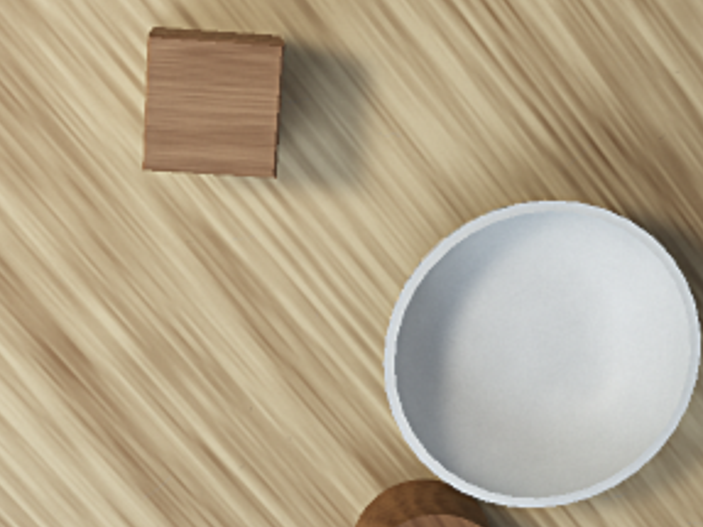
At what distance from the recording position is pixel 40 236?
0.39 meters

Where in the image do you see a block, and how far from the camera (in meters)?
(211, 101), 0.347 meters

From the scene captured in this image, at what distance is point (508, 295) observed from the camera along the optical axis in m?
0.40

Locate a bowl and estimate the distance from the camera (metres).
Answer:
[542, 354], 0.407 metres

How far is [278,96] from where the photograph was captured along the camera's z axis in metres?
0.35

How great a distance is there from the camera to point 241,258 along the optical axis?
15.52 inches

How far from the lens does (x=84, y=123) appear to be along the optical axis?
38.0cm

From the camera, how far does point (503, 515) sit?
422mm

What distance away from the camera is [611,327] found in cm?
40.6

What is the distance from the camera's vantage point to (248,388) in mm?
404
